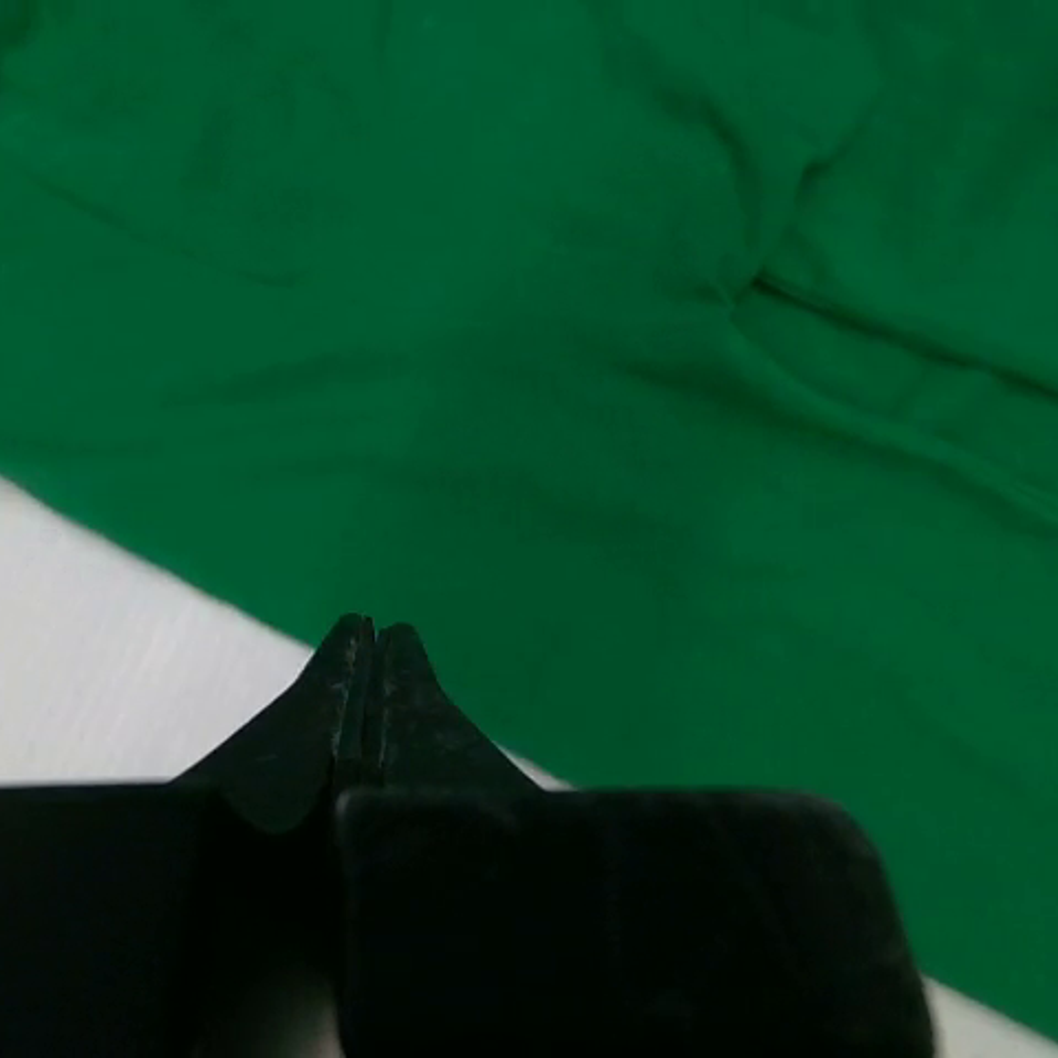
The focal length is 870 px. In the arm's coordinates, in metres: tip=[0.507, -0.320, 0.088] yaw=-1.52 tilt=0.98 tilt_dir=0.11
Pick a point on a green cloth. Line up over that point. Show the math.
Green cloth: at (642, 347)
Where the gripper would land: (416, 628)
Gap right in the image ≈ 0.055 m
Gap up in the image ≈ 0.066 m
Image right, in the arm's axes = (cos(yaw), sin(yaw)) = (cos(-1.52), sin(-1.52)) = (0.051, -0.999)
Image up, in the arm's axes = (-sin(yaw), cos(yaw)) = (0.999, 0.051)
Move = gap right × image right + gap up × image up = 0.055 × (0.051, -0.999) + 0.066 × (0.999, 0.051) = (0.069, -0.052) m
Target = tip + move = (0.507, -0.320) + (0.069, -0.052) = (0.576, -0.372) m
Distance to move = √(0.069² + (-0.052)²) = 0.086 m
Already lined up (within 0.02 m)? 0.086 ≥ 0.02, so no
